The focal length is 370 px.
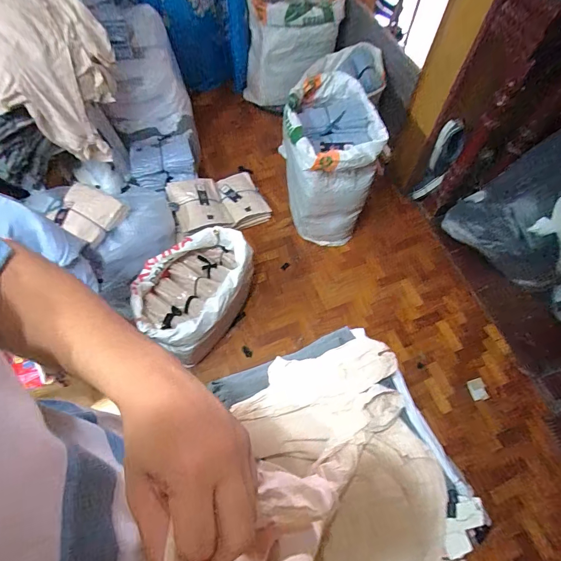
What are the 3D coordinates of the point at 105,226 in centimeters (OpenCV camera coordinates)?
(-62.7, -19.4, 132.1)

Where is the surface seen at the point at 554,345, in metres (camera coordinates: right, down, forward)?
(1.091, 0.257, 1.467)

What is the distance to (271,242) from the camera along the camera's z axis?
164.0cm

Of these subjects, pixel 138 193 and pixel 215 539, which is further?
pixel 138 193

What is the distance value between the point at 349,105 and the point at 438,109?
406mm

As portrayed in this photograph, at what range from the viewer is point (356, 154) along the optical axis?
1.231 meters

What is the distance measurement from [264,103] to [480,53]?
41.20 inches

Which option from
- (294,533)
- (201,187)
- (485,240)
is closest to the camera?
(294,533)

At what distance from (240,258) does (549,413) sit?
1.196 m

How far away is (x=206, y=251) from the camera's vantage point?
52.93 inches

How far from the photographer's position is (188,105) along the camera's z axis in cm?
158.5

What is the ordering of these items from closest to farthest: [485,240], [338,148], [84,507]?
[84,507], [338,148], [485,240]

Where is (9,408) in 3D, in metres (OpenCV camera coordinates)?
(-0.167, 0.079, 0.227)

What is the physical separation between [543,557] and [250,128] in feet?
6.739

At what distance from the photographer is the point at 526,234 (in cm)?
131.3

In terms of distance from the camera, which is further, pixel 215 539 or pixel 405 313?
pixel 405 313

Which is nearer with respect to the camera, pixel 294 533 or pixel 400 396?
pixel 294 533

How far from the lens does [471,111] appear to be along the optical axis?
1.361 metres

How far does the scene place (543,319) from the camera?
4.984 ft

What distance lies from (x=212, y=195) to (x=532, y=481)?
1581 mm

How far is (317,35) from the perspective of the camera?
1.728m

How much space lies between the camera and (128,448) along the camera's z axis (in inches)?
9.76

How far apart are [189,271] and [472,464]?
121.1cm
